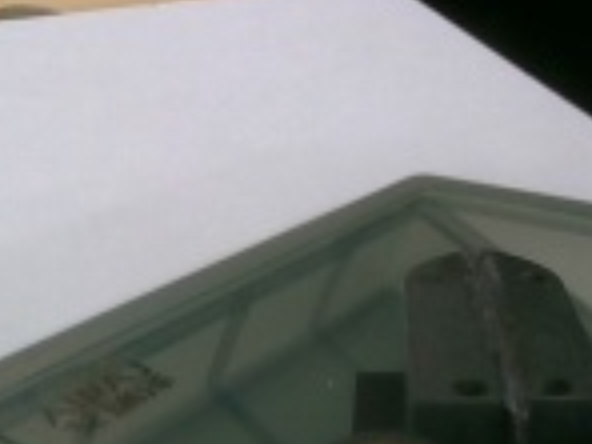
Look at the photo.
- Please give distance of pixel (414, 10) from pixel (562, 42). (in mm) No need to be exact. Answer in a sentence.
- Pixel (414, 10) and pixel (562, 42) are 501 mm apart.
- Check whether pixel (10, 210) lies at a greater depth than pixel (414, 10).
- No.
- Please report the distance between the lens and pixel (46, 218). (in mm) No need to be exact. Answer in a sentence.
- The camera is separated from pixel (46, 218) by 303 mm.
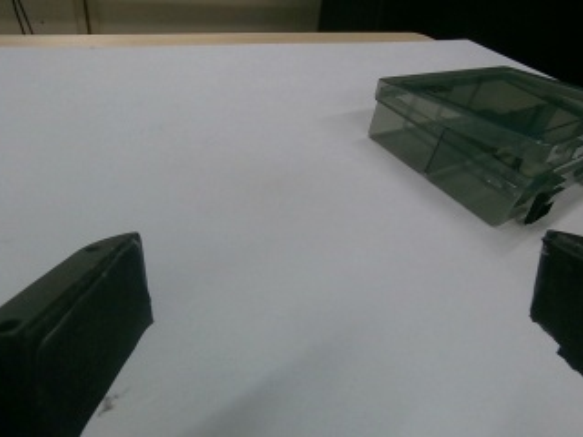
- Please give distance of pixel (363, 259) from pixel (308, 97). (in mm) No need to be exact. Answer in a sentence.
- Pixel (363, 259) and pixel (308, 97) are 204 mm apart.
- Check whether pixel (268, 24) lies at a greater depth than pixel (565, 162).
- Yes.
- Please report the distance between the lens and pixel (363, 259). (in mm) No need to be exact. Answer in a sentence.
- The camera is separated from pixel (363, 259) by 212 mm.
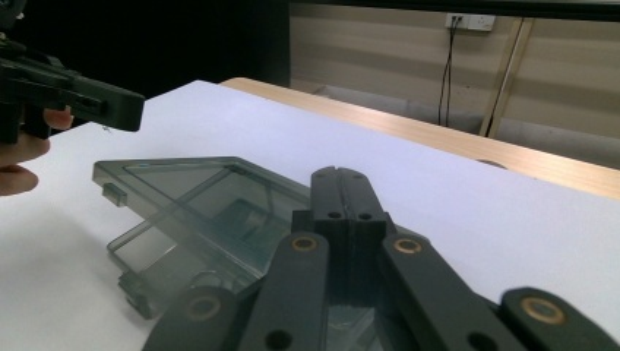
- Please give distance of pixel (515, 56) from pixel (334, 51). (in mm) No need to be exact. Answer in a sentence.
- Pixel (515, 56) and pixel (334, 51) are 805 mm apart.
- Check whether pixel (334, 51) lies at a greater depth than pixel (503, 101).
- Yes.
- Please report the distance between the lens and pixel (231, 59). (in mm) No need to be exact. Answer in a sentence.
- The camera is separated from pixel (231, 59) by 1133 mm.
